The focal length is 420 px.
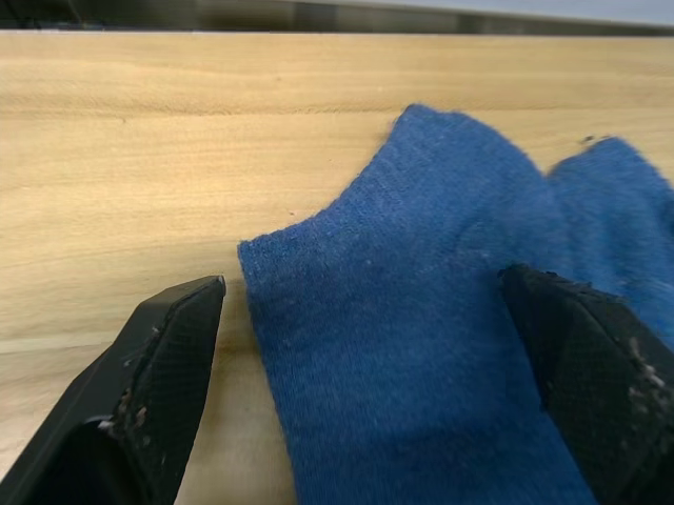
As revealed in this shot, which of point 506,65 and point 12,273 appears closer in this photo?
point 12,273

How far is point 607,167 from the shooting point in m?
0.134

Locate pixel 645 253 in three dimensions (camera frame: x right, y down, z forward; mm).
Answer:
(90, 0, 120)

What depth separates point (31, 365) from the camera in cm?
9.7

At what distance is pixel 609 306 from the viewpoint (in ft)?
0.233

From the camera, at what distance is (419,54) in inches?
5.83

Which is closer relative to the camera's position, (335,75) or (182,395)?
(182,395)

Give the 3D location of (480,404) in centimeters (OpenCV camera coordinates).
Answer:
(3.3, 3.5, 9.6)

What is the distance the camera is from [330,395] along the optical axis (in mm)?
94

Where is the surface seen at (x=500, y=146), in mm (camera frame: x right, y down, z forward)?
(51, -33, 130)

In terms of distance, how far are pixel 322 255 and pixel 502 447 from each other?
6.2cm

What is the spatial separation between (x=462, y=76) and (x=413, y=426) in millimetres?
118

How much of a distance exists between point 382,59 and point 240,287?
95 millimetres

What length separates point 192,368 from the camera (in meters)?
0.078

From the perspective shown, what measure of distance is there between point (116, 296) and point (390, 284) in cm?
7.0

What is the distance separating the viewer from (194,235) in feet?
0.367

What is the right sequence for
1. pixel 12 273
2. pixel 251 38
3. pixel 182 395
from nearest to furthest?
pixel 182 395 → pixel 12 273 → pixel 251 38

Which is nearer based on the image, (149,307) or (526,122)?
(149,307)

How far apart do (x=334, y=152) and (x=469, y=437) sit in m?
0.084

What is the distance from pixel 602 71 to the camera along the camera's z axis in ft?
0.521

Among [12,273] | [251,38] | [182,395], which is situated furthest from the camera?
[251,38]

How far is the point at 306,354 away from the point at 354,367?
1.2 cm

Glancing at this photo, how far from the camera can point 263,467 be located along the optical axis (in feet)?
0.295
